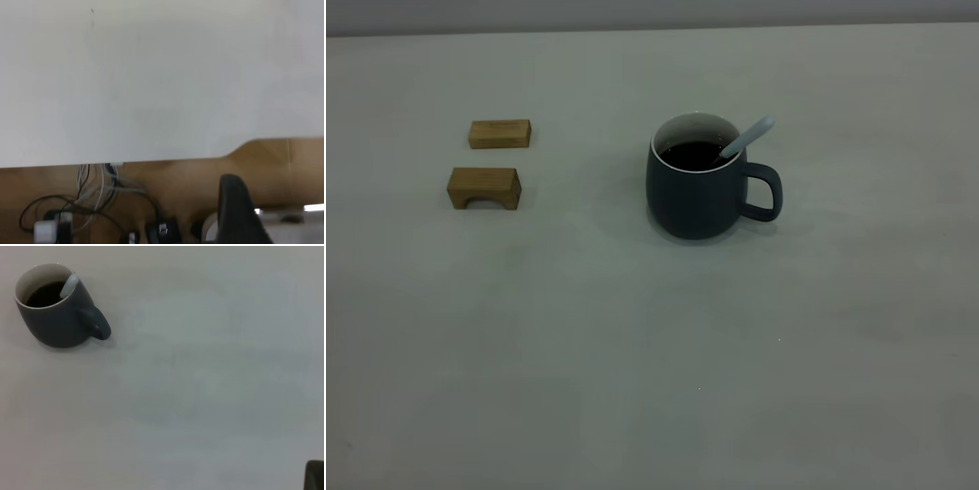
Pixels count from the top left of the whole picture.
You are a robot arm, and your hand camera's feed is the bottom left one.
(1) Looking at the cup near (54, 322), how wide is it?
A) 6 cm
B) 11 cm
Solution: B)
